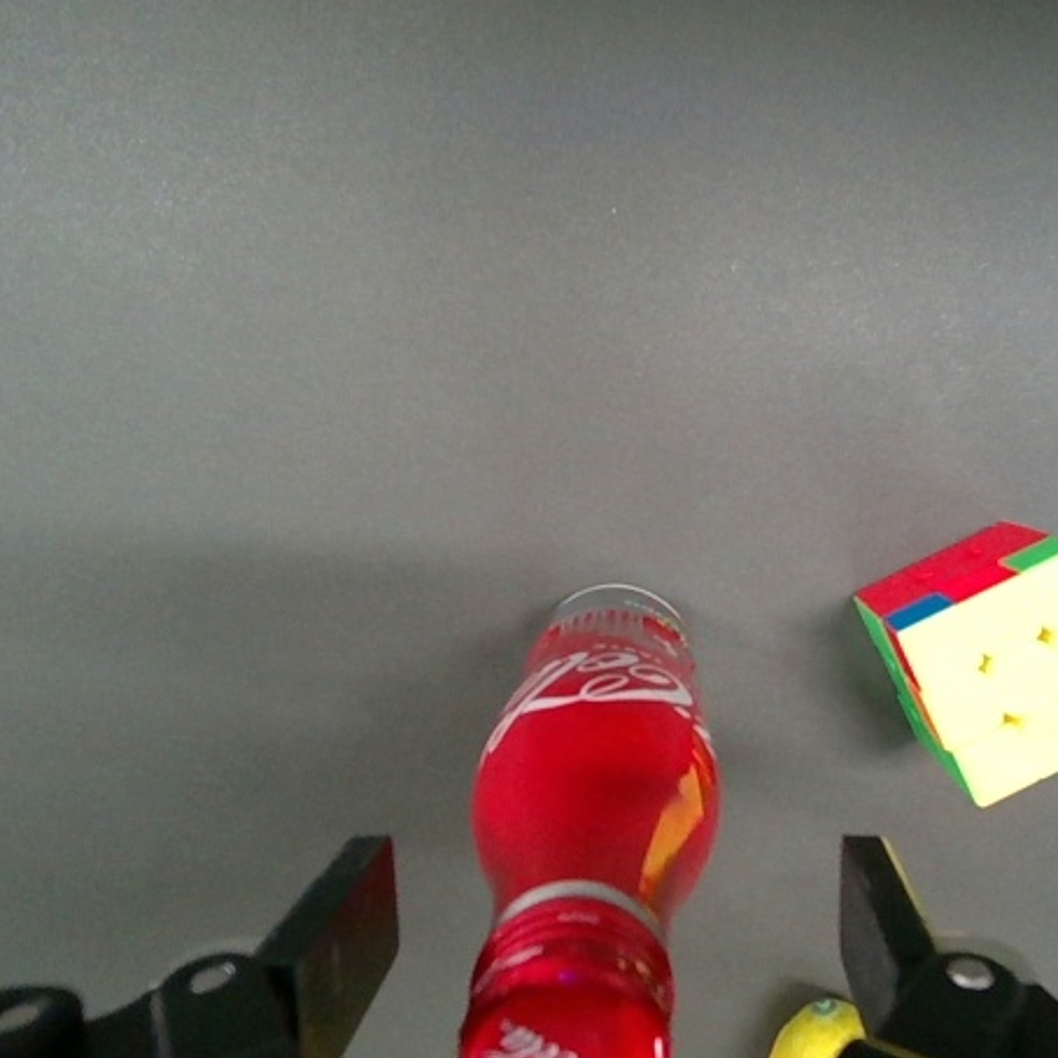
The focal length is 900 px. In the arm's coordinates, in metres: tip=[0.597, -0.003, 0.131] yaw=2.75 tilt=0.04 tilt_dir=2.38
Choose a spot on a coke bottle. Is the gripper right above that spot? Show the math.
Coke bottle: at (595, 870)
Going straight down, the gripper lands at: (606, 864)
Error right in the picture ≈ -0.001 m
Error up in the picture ≈ 0.005 m
Picture right, in the arm's axes = (cos(yaw), sin(yaw)) = (cos(2.75), sin(2.75)) = (-0.924, 0.382)
Picture up, in the arm's axes = (-sin(yaw), cos(yaw)) = (-0.382, -0.924)
Move = error right * picture right + error up * picture up = -0.001 * (-0.924, 0.382) + 0.005 * (-0.382, -0.924) = (-0.001, -0.005) m
New position = tip + move = (0.597, -0.003) + (-0.001, -0.005) = (0.596, -0.008) m
Length of the move = sqrt((-0.001)^2 + (-0.005)^2) = 0.005 m
Lined up (within 0.02 m)? 0.005 < 0.02, so yes
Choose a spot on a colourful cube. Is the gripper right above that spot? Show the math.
Colourful cube: at (1007, 662)
Going straight down, the gripper lands at: (606, 864)
Error right in the picture ≈ 0.105 m
Error up in the picture ≈ 0.010 m
Picture right, in the arm's axes = (cos(yaw), sin(yaw)) = (cos(2.75), sin(2.75)) = (-0.924, 0.382)
Picture up, in the arm's axes = (-sin(yaw), cos(yaw)) = (-0.382, -0.924)
Move = error right * picture right + error up * picture up = 0.105 * (-0.924, 0.382) + 0.010 * (-0.382, -0.924) = (-0.101, 0.031) m
New position = tip + move = (0.597, -0.003) + (-0.101, 0.031) = (0.496, 0.028) m
Length of the move = sqrt((-0.101)^2 + 0.031^2) = 0.106 m
Lined up (within 0.02 m)? 0.106 >= 0.02, so no
